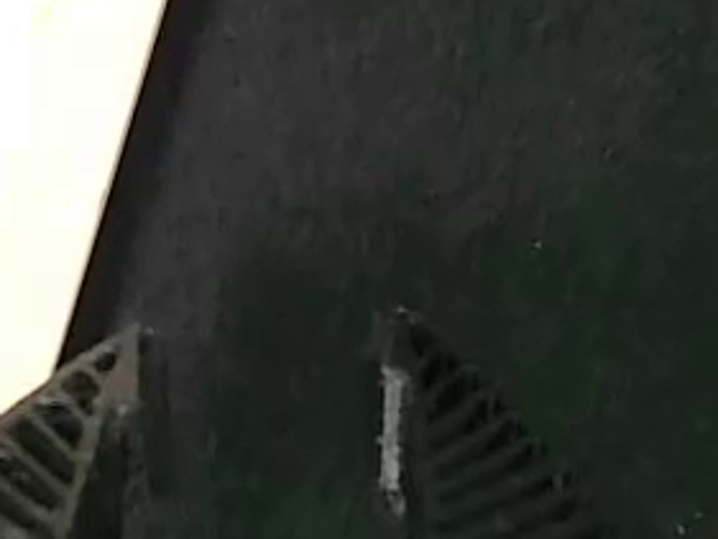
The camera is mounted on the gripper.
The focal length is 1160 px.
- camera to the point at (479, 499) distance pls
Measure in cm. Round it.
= 10
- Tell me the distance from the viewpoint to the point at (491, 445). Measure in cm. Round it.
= 11
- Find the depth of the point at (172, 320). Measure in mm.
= 143
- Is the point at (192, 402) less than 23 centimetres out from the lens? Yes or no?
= yes
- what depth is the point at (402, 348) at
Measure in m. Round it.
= 0.12
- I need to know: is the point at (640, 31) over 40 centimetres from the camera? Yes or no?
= no
